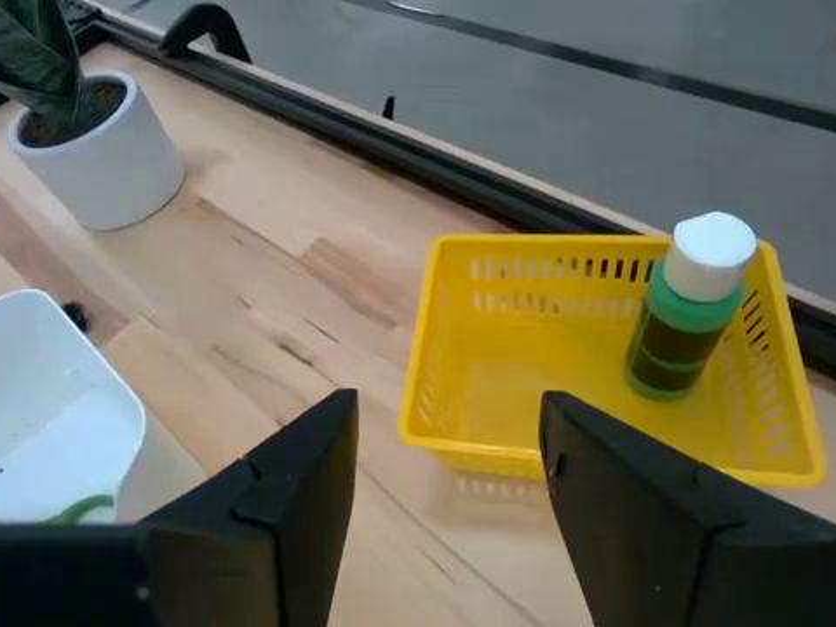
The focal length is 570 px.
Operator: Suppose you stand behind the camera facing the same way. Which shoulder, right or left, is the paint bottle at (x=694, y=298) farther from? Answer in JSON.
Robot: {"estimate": "left"}
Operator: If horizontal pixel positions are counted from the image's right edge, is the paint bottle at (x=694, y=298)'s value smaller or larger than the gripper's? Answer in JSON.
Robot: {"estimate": "smaller"}
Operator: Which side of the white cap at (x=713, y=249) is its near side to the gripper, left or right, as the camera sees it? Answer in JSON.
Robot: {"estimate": "left"}
